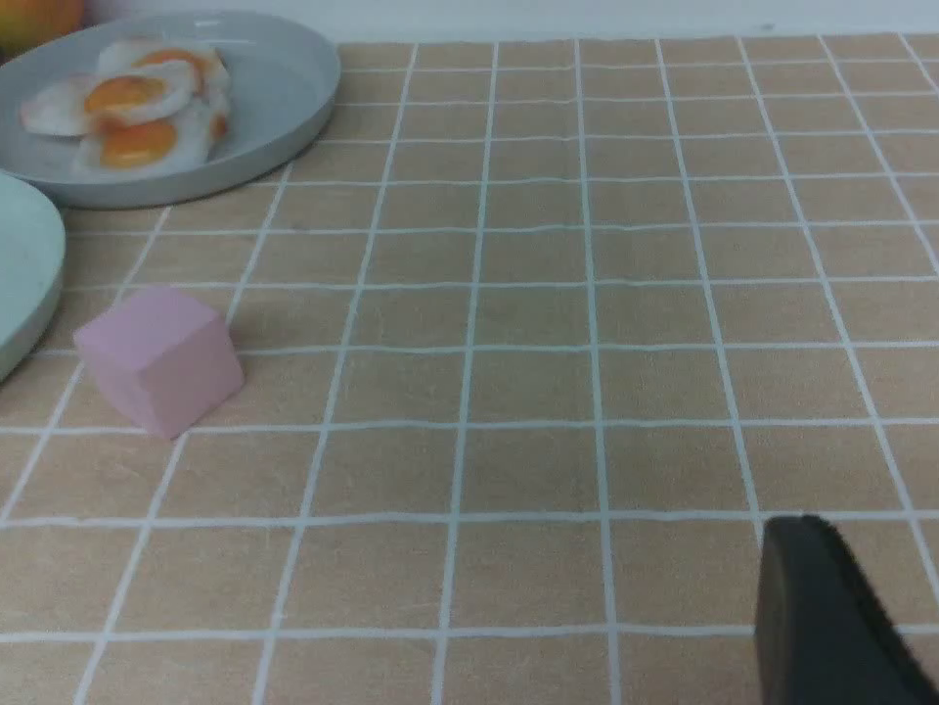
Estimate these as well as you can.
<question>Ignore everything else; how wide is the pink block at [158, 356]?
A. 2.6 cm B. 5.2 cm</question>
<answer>B. 5.2 cm</answer>
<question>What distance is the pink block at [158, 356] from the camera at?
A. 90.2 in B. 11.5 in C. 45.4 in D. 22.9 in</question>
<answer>B. 11.5 in</answer>
